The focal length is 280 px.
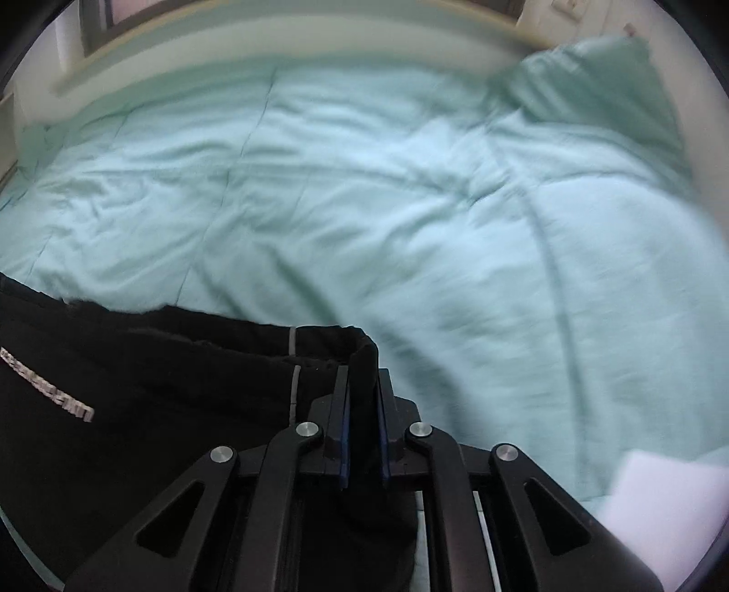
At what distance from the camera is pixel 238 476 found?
60 mm

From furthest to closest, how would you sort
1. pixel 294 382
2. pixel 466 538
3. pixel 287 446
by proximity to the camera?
pixel 294 382 → pixel 287 446 → pixel 466 538

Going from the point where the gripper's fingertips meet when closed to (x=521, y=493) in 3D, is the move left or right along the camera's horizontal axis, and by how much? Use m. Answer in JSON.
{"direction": "right", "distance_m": 0.037}

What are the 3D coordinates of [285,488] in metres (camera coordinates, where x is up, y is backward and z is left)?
(-0.043, -0.054, 0.018)

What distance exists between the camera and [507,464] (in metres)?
0.061

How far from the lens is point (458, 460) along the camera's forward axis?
6.4 cm

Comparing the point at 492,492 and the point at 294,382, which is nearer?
the point at 492,492

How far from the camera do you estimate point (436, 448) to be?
0.228ft

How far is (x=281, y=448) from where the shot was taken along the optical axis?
0.224 ft

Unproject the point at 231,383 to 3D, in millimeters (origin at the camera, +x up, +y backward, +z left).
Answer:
(-39, -129, 68)

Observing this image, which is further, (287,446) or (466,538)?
(287,446)

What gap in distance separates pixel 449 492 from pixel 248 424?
0.361ft

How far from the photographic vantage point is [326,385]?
0.132 metres

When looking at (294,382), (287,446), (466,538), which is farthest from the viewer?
(294,382)

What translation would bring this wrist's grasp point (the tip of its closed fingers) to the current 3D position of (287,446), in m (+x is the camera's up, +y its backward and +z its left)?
(-0.002, 0.060, 0.022)

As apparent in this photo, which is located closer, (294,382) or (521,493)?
(521,493)

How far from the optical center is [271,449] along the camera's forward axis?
68 mm

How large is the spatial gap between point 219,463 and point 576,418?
24.8cm

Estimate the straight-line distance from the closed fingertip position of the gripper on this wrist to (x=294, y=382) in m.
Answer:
0.036

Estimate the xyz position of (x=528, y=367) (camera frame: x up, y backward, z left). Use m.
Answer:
(-0.049, -0.198, -0.134)

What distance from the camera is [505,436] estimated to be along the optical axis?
17.7cm

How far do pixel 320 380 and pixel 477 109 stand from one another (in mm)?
498

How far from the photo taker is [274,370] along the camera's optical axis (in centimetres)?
13.3

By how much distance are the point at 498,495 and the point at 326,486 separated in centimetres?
4.7

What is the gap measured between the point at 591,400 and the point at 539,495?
0.192 m
